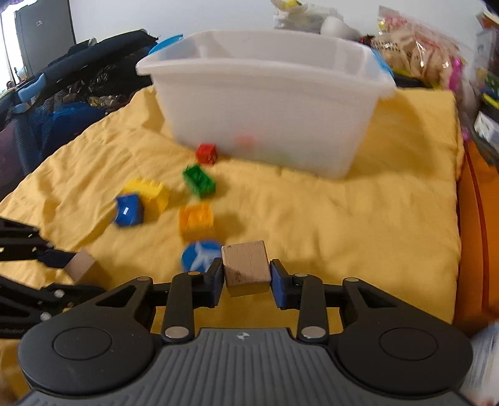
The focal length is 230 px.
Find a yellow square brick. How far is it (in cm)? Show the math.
Position in the image: (196, 226)
Edges: (178, 225), (213, 220)
Size in the image = √((213 − 178)² + (225 − 220)²) = 35 px
Real size ≈ 3.2 cm
Distance from the camera = focal length × real size / size in the image = 230 × 3.2 / 35 = 21.0 cm
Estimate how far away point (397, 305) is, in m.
0.063
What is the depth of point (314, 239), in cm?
21.1
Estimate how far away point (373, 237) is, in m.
0.208
